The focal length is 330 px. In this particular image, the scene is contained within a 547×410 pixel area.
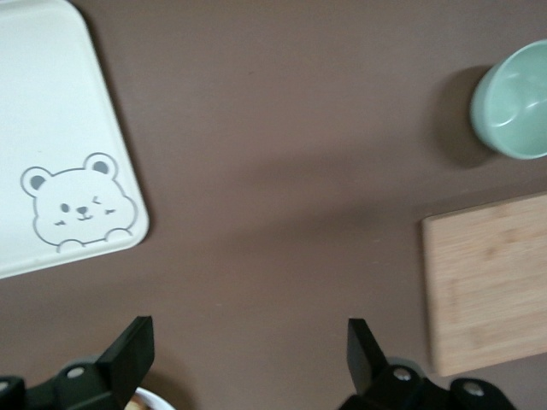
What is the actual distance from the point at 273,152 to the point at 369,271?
199 millimetres

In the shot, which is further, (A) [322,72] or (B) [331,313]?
(B) [331,313]

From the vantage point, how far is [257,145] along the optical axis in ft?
1.25

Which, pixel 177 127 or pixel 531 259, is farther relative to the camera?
pixel 531 259

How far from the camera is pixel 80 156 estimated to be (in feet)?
1.18

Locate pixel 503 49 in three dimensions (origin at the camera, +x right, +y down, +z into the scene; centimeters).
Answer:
(27.0, -18.6, 38.7)

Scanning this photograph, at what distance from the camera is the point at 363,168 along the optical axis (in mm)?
401

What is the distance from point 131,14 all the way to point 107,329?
365 mm

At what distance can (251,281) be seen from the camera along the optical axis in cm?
41.7

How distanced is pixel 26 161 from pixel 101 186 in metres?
0.08

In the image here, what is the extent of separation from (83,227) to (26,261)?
7.7 cm

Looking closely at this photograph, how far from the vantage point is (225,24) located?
13.83 inches

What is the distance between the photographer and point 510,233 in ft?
1.40

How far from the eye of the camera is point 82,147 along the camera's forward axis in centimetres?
35.8

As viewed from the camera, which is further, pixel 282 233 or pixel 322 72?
pixel 282 233

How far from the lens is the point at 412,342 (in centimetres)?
46.3

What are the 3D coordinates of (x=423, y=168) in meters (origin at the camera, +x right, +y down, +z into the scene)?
(0.184, -0.047, 0.409)
